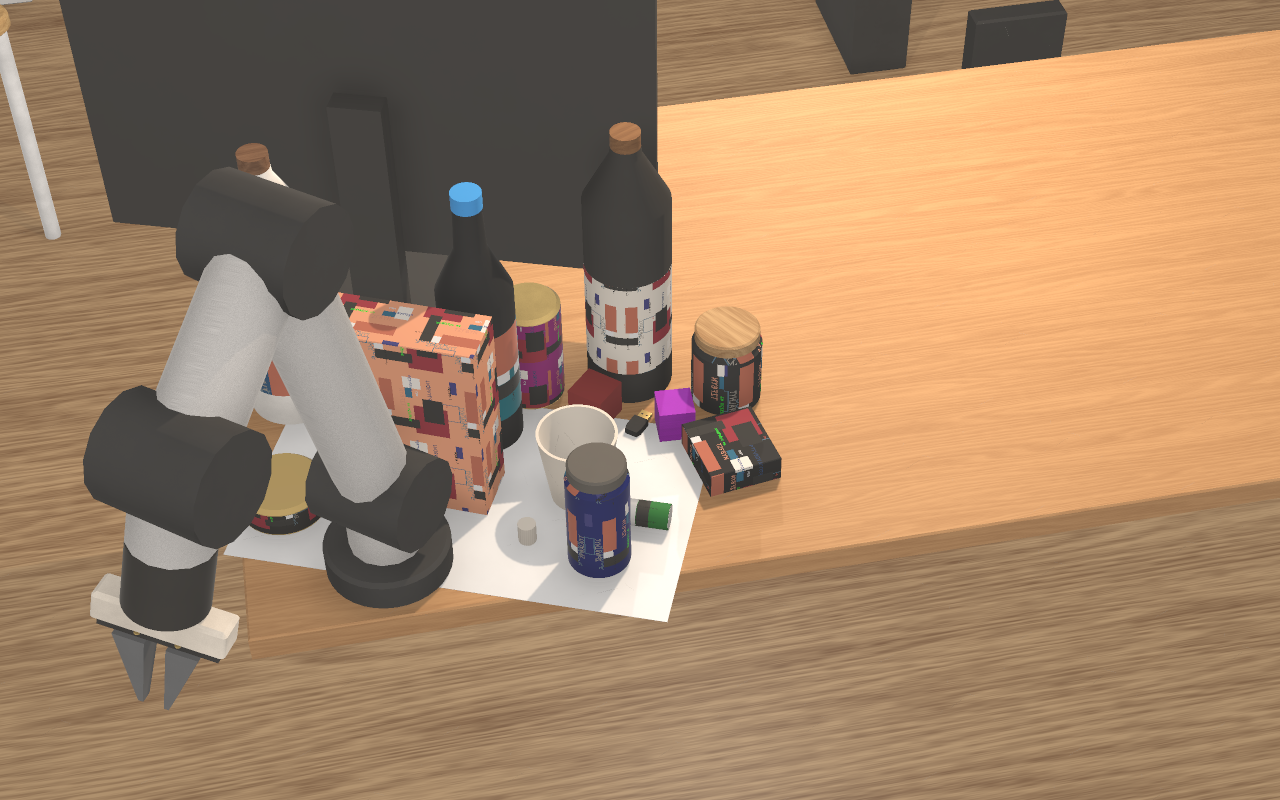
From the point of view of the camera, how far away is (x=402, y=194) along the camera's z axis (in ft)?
6.758

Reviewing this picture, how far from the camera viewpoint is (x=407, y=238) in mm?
2100

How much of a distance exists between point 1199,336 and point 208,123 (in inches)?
41.81

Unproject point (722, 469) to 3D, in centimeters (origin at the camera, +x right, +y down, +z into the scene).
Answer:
(8.1, 6.8, 194.9)

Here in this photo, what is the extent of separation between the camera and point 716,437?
1.981 m

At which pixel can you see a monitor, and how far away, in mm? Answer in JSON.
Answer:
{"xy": [372, 113], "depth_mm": 1961}

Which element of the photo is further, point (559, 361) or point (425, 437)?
point (559, 361)

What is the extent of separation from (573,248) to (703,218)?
257mm

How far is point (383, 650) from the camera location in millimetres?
2908

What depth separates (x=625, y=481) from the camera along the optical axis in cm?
182.0

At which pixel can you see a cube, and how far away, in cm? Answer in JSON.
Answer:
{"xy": [597, 392], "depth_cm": 201.4}

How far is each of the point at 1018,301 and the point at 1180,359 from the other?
0.184 metres

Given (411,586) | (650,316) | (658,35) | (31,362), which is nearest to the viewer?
(411,586)

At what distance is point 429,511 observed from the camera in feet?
5.992

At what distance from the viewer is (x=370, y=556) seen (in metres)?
1.848

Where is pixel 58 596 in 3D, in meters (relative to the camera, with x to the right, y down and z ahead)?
(-0.871, 0.294, 2.990)

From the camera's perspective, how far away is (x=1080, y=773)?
8.983 ft

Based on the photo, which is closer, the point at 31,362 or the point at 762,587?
the point at 762,587

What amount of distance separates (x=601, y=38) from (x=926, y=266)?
51.9cm
